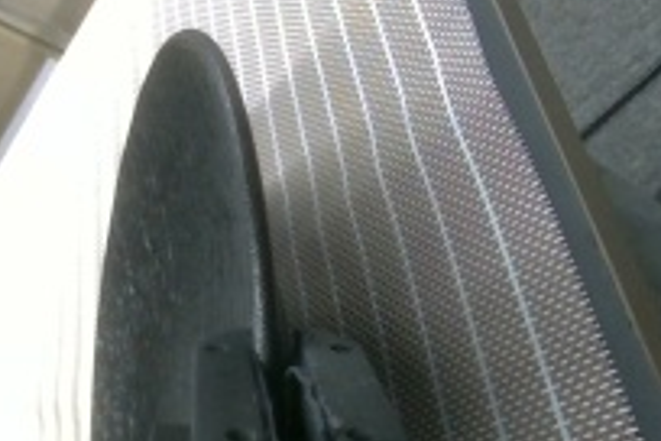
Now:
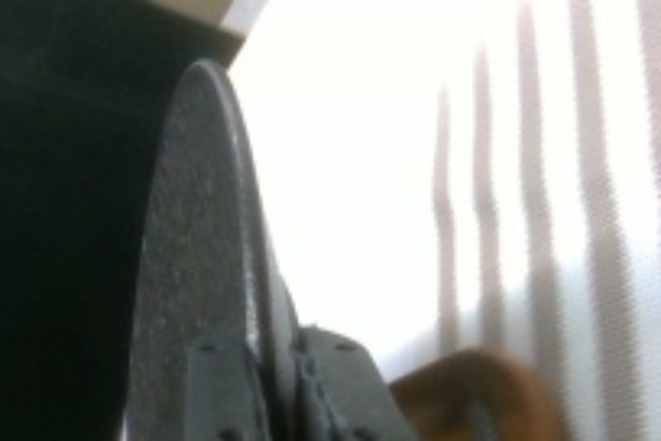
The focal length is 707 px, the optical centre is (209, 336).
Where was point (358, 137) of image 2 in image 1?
[10, 344]
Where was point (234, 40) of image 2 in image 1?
out of view
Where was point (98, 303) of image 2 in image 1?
out of view
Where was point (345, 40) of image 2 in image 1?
[8, 264]
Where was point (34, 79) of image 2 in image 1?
out of view
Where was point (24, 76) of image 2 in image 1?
out of view
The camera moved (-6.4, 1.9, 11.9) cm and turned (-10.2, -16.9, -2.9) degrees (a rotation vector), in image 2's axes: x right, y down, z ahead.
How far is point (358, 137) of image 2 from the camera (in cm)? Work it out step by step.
Match in image 1: (10, 344)
Lens distortion: small
Corrected for the turn = (10, 344) rotated by (10.2, 16.9, 2.9) degrees = (226, 214)
Parallax in x = 226 - 358 = -132 px
Pixels from centre = 226 - 209 = 17 px
Depth = (focal length · move right - pixels from centre · move ahead) / parallax = (707 · (-6.4) - 17 · 11.9) / (-132) = (-4524.8 - 202.3) / (-132) = -4727.1 / (-132) = 35.8 cm
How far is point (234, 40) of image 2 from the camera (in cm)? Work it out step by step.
Match in image 1: out of view, so can't triangulate
Depth by eye ≈ 138.3 cm
